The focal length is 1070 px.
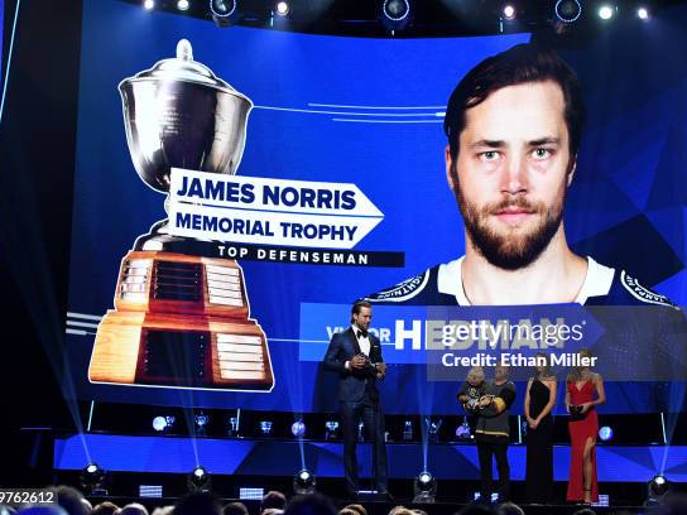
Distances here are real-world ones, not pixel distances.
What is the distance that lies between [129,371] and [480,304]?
373cm

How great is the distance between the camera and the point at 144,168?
1125cm

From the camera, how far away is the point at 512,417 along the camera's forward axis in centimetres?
1110

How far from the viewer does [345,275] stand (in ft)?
37.8

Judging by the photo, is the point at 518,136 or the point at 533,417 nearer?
the point at 533,417

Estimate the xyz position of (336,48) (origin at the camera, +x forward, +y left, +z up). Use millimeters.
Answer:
(11838, 77, 2316)

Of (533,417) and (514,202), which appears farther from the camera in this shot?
(514,202)

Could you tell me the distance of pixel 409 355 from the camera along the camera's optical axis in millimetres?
11359

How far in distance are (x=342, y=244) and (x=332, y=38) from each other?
2.31 m

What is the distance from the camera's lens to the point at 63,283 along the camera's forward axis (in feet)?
35.0

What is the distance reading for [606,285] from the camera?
36.6ft

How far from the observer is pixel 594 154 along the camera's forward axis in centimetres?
1134

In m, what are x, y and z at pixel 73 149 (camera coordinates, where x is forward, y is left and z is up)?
(10.86, 2.73, 1.09)

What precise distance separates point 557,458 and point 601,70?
4174mm

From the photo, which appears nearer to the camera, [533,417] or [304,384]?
[533,417]

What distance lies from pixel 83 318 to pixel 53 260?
65 cm

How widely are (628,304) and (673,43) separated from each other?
9.33 ft

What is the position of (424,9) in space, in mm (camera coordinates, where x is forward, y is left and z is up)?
(11864, -906, 2759)

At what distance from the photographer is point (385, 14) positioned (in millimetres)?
11550

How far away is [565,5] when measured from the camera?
1125 centimetres

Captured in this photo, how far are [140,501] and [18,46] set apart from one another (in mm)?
5125
